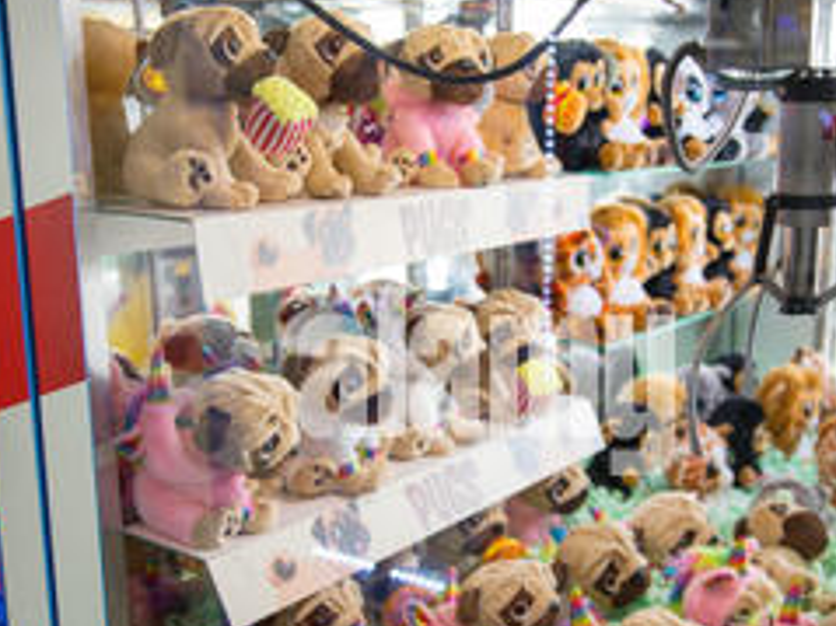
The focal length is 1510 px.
the plush toy @ (204,117) depth value: 1.52 metres
the pink plush toy @ (208,452) camera depth: 1.58 metres
the spot at pixel (620,578) depth estimate: 1.87 metres
